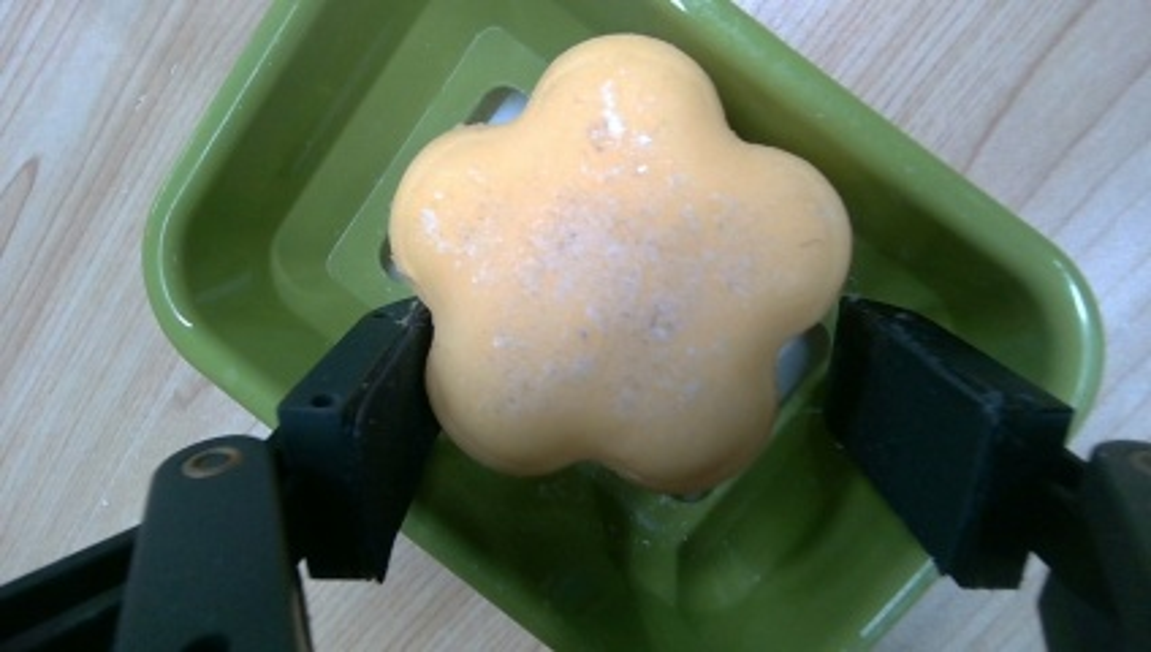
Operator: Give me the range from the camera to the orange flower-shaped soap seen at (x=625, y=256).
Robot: 2.8 inches, roughly.
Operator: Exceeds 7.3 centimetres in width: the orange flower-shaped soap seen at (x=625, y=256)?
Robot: No.
